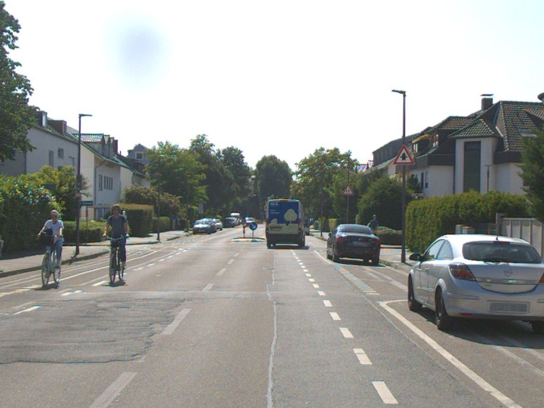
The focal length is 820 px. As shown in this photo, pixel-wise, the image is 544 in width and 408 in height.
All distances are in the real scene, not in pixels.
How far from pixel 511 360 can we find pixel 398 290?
8.76 meters

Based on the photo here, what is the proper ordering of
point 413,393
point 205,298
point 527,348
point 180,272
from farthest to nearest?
1. point 180,272
2. point 205,298
3. point 527,348
4. point 413,393

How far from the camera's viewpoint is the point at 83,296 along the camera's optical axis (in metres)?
16.2

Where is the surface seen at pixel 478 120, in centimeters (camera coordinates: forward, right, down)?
(6244, 1580, -609)

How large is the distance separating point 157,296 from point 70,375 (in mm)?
8181

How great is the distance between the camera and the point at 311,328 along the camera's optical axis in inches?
453

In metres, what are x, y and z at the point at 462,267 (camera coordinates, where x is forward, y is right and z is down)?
(11.79, 2.76, 0.88)

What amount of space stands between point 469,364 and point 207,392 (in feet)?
10.6

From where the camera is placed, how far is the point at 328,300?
15382 mm

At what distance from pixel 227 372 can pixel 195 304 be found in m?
6.41

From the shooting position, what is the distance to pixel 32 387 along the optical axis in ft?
24.0

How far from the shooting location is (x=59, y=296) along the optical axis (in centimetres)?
1613

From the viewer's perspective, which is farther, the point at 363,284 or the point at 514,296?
the point at 363,284

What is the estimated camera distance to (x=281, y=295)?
16227mm

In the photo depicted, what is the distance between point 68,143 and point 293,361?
62496 millimetres

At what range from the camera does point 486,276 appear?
11.6 m

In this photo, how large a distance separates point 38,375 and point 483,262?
6518mm

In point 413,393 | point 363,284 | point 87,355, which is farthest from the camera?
point 363,284

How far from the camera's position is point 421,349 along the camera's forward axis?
9.86m

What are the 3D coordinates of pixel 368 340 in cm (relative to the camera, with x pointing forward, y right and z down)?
(1039, 123, 166)

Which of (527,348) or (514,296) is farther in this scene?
(514,296)

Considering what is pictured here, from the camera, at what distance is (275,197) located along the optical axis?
149 ft

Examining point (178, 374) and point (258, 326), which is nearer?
point (178, 374)
